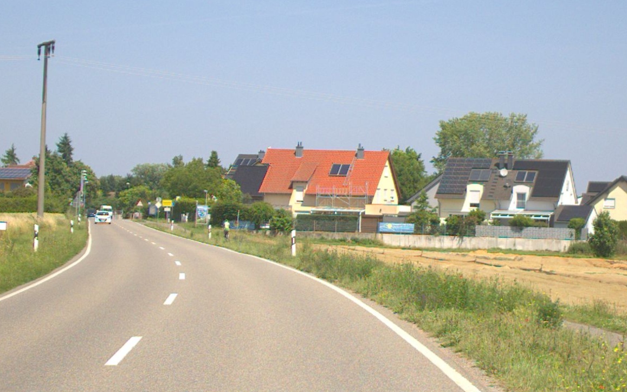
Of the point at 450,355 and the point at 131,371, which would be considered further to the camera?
the point at 450,355

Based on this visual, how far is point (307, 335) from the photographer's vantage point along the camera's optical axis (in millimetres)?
22667

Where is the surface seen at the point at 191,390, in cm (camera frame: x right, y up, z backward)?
(-104, -164, -1582)

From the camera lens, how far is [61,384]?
641 inches

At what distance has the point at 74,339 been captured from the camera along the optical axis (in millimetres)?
21744

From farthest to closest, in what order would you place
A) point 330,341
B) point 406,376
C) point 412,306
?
point 412,306
point 330,341
point 406,376

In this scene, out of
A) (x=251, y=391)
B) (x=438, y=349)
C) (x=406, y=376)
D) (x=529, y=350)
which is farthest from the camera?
(x=438, y=349)

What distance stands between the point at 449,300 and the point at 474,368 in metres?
7.85

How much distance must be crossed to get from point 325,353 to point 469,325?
3.03m

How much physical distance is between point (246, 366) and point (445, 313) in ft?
23.6

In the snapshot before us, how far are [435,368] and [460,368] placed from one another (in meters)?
0.26

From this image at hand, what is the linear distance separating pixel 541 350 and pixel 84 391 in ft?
17.7

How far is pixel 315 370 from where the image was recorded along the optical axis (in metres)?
17.8

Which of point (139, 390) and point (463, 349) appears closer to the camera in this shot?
point (139, 390)

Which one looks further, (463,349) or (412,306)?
(412,306)

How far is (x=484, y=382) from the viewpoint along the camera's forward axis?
53.6ft

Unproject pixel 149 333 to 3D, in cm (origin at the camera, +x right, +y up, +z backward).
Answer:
(-203, -169, -2304)

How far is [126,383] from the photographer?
16342mm

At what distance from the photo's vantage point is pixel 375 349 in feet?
66.0

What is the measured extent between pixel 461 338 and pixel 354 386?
562 centimetres

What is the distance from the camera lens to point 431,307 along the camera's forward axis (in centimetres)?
2594

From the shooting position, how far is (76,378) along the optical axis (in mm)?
17026

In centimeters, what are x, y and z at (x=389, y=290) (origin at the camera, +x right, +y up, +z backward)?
(137, -168, -3324)
